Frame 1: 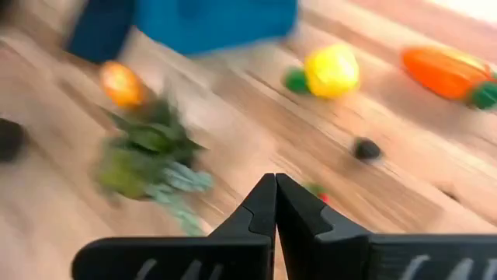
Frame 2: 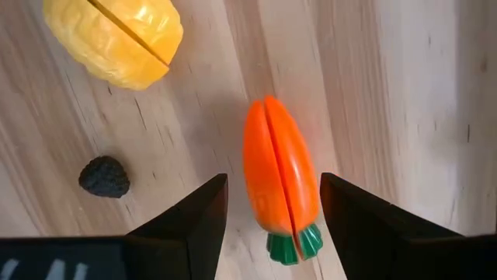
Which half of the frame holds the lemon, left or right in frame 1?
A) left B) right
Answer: B)
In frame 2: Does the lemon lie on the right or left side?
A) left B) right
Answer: A)
